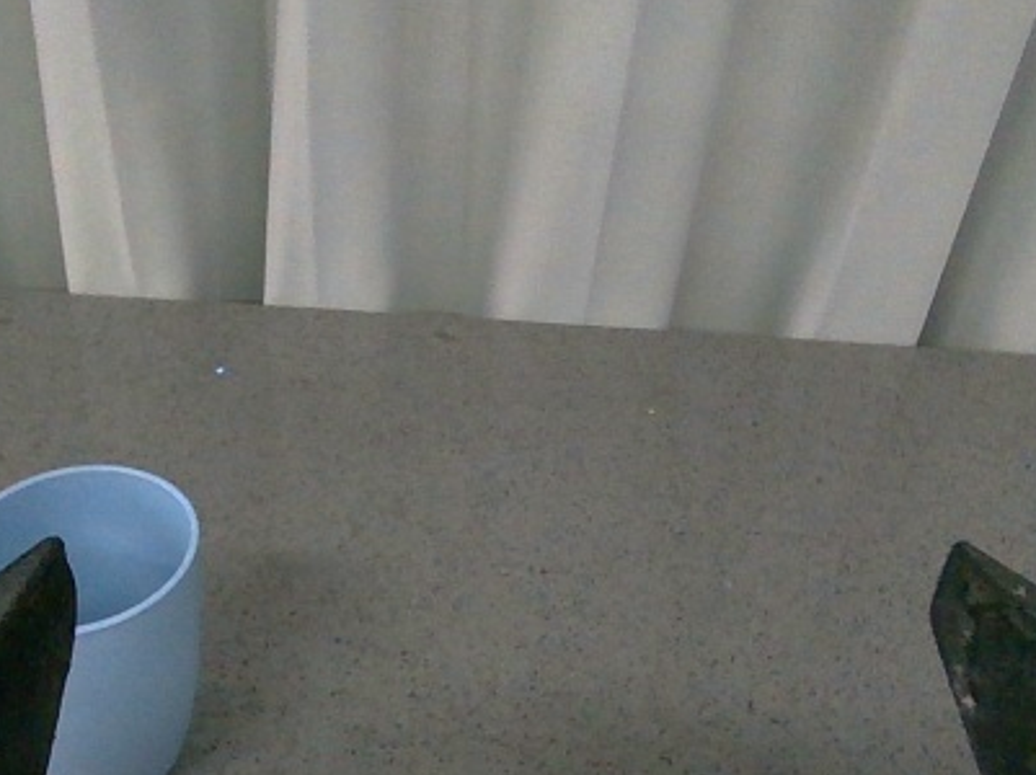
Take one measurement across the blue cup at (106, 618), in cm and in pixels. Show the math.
Physical size ≈ 11.3 cm
Edges: (33, 475), (177, 755)
Size in pixels = √((177 − 33)² + (755 − 475)²) = 315 px
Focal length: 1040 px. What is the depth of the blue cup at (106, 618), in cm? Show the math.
Depth = focal length × physical size ÷ size in pixels = 1040 × 11.3 ÷ 315 = 37.3 cm
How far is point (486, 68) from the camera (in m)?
0.598
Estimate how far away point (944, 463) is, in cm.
56.2
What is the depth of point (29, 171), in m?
0.656
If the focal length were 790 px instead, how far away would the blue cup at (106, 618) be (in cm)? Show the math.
Depth = focal length × physical size ÷ size in pixels = 790 × 11.3 ÷ 315 = 28.3 cm
